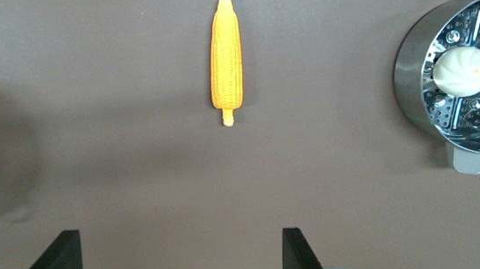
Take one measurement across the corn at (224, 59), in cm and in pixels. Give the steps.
Real size ≈ 4.8 cm
Edges: (210, 59), (241, 59)
Size in pixels = 241 - 210 = 31 px
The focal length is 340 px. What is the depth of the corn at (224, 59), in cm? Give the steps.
Distance = focal length · real size / size in pixels = 340 · 4.8 / 31 = 52.6 cm
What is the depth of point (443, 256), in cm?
62.2
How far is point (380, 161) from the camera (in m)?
0.589
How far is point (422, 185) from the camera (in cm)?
59.6
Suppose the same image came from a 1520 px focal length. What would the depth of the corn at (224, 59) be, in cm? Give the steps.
Distance = focal length · real size / size in pixels = 1520 · 4.8 / 31 = 235.4 cm
